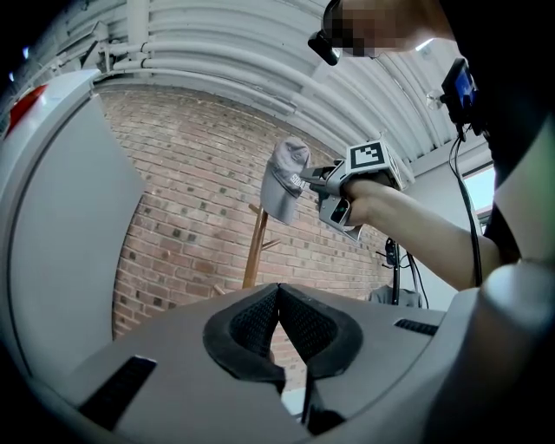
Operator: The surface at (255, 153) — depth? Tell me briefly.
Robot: It's roughly 85.4 cm from the lens.
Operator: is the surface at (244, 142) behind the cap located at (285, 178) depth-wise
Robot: Yes.
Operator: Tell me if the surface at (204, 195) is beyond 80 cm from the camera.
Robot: No.
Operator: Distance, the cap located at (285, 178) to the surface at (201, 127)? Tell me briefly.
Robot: Somewhere around 88.5 cm.
